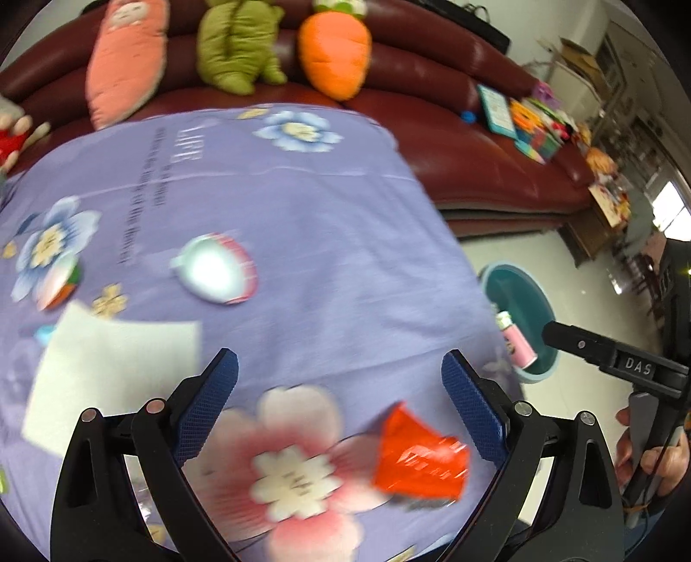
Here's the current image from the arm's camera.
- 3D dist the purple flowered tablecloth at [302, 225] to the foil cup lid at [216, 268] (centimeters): 10.6
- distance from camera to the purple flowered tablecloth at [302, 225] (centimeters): 27.4
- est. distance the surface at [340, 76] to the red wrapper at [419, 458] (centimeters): 89.2
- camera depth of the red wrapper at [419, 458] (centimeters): 15.0
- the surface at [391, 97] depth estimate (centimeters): 80.1
